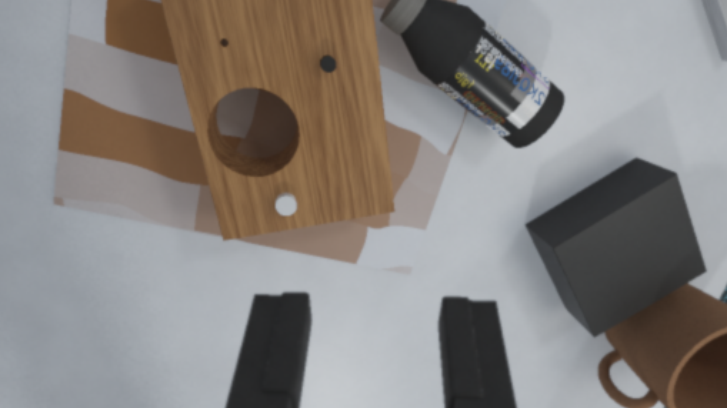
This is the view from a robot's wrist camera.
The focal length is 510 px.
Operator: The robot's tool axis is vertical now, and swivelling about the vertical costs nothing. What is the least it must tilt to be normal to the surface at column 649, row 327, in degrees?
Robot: ~87 degrees
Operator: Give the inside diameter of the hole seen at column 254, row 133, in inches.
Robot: ~2.0 in
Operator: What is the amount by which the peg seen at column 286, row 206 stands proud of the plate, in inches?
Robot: ~0.3 in
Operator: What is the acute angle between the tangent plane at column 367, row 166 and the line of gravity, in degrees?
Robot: ~90 degrees
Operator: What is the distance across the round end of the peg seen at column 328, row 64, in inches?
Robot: ~0.3 in
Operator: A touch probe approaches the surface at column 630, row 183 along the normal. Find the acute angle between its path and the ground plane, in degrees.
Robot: ~0 degrees
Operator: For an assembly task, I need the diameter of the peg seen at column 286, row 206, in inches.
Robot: ~0.5 in
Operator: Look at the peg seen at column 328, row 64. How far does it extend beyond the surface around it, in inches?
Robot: ~0.3 in
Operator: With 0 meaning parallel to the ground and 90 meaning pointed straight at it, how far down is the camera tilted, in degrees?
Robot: ~69 degrees
